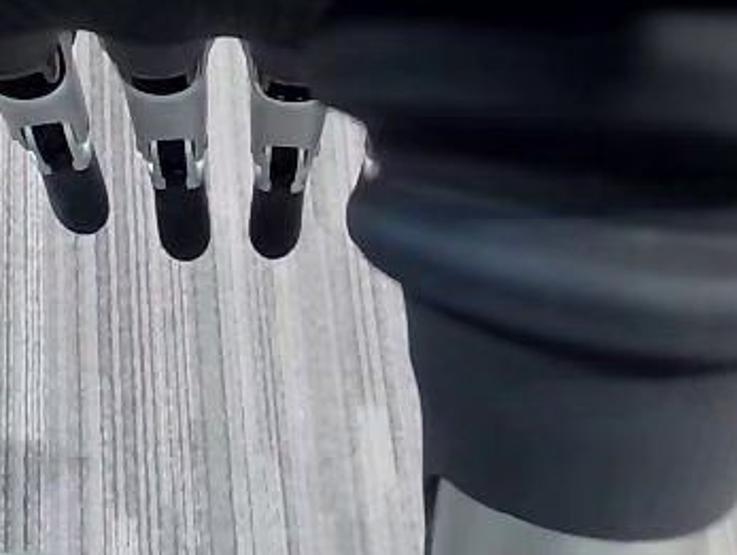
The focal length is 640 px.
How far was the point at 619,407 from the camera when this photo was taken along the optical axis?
2.42 inches

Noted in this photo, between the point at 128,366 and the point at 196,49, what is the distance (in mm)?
372

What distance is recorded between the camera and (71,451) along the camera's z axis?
0.382 m

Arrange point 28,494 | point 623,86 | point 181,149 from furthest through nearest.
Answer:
point 28,494 > point 181,149 > point 623,86

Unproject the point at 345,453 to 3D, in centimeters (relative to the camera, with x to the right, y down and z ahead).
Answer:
(-1.9, 14.2, 50.6)

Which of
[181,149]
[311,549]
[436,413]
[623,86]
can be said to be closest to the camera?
[623,86]

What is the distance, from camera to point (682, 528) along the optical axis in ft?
0.231

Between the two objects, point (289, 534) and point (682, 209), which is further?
point (289, 534)

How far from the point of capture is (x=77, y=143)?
14.2cm

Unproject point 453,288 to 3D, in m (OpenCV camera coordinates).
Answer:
(0.008, 0.001, 0.061)

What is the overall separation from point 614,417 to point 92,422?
401 mm

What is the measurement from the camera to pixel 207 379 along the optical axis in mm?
458

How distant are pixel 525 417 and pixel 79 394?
39.7 cm

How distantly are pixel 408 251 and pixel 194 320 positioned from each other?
0.431 meters

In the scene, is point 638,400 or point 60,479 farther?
point 60,479

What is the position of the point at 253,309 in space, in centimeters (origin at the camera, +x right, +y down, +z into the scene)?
(-9.2, 2.6, 50.7)

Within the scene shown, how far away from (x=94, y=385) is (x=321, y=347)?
19.0 cm

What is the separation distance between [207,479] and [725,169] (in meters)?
0.429

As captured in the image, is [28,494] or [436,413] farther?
[28,494]

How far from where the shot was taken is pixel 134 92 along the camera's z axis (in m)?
0.125

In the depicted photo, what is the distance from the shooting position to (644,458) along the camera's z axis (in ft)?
0.207

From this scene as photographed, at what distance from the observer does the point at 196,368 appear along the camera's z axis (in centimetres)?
45.7

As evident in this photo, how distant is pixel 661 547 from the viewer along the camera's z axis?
0.232 ft
